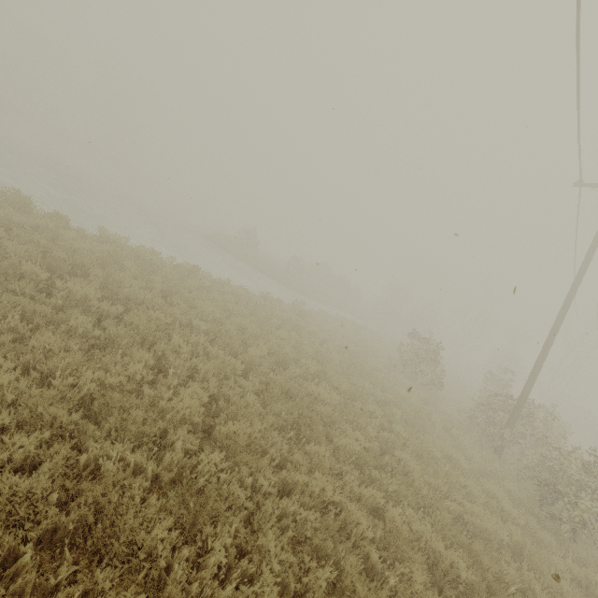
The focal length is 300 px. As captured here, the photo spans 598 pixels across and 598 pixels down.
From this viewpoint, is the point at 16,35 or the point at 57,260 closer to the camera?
the point at 57,260

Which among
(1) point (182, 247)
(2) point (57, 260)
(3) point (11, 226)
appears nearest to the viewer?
(2) point (57, 260)

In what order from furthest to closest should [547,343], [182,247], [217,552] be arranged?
[182,247] → [547,343] → [217,552]

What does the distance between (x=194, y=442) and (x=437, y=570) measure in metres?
4.76

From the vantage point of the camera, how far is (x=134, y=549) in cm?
317

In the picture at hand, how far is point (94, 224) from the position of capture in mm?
14594

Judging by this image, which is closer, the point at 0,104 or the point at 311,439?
the point at 311,439

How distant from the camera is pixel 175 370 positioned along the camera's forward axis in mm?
6195

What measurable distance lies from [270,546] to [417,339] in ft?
47.3

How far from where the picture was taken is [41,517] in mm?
2984

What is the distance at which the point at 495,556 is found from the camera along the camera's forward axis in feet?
20.1

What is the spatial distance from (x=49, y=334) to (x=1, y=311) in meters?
1.10

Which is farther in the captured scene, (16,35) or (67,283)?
(16,35)

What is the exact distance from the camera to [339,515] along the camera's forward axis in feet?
16.9

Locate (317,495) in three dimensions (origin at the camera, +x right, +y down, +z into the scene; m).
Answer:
(0.31, 3.34, 5.08)

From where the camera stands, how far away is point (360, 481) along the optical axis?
19.7ft

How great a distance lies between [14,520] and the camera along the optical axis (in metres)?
2.91

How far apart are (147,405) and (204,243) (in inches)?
875

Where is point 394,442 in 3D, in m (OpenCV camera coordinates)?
(2.53, 3.79, 7.90)
